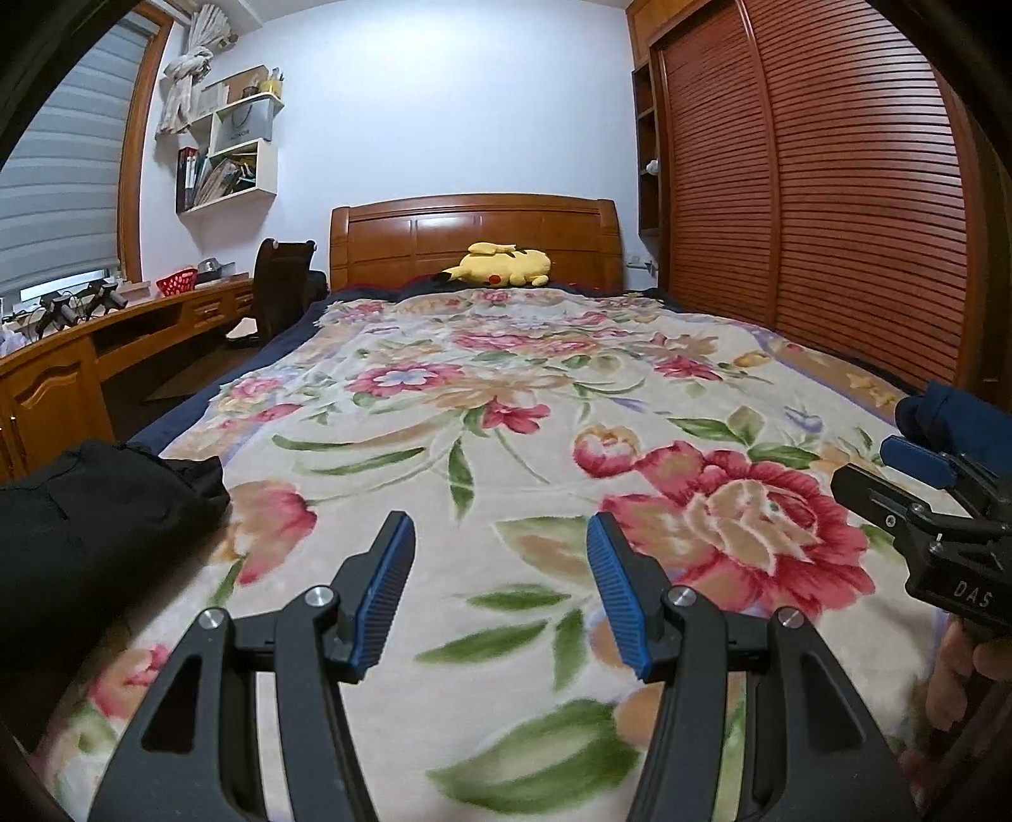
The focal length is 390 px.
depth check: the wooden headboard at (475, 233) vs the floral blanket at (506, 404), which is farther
The wooden headboard
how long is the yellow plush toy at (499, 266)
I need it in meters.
0.40 metres
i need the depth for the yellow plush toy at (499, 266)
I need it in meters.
1.56 metres
